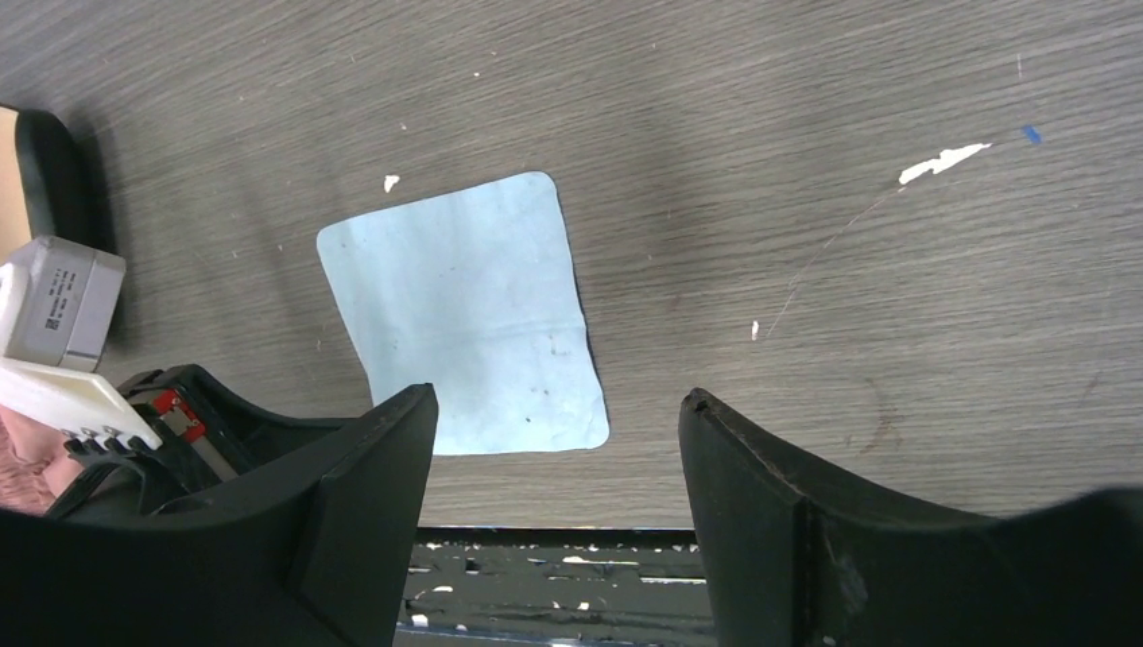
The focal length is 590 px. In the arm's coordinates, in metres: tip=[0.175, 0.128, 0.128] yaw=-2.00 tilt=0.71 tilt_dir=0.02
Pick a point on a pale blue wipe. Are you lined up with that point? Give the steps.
Pale blue wipe: pixel (450, 275)
Going straight down, the gripper lands at: (652, 309)
Error right in the picture ≈ -0.099 m
Error up in the picture ≈ 0.011 m
Picture right, in the arm's axes = (cos(yaw), sin(yaw)) = (cos(-2.00), sin(-2.00)) = (-0.416, -0.909)
Picture up, in the arm's axes = (-sin(yaw), cos(yaw)) = (0.909, -0.416)
Move = error right · picture right + error up · picture up = -0.099 · (-0.416, -0.909) + 0.011 · (0.909, -0.416) = (0.051, 0.085) m
New position = tip + move = (0.175, 0.128) + (0.051, 0.085) = (0.226, 0.213) m
Length of the move = √(0.051² + 0.085²) = 0.099 m
Lined up (within 0.02 m)? 0.099 ≥ 0.02, so no
